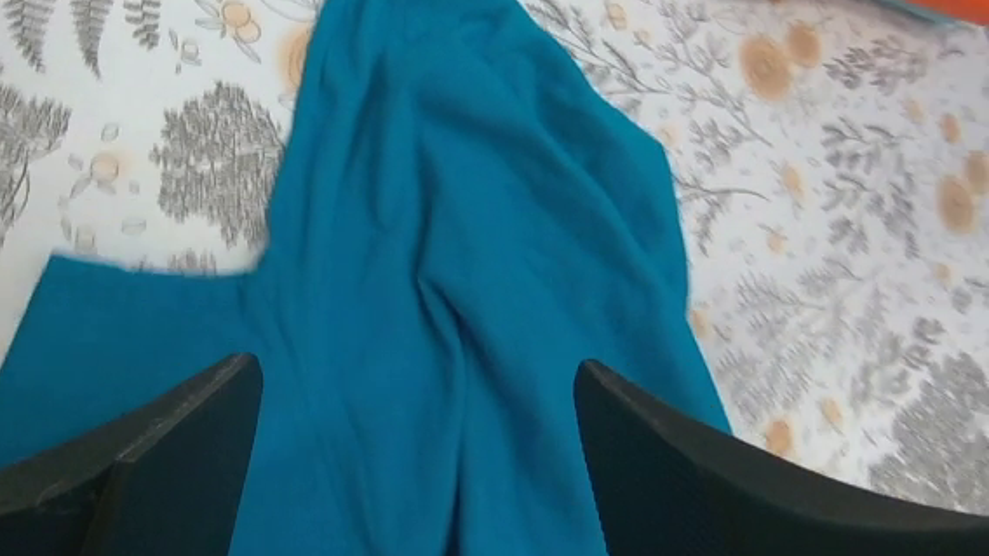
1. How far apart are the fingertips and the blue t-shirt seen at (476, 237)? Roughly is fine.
It's 13 cm.
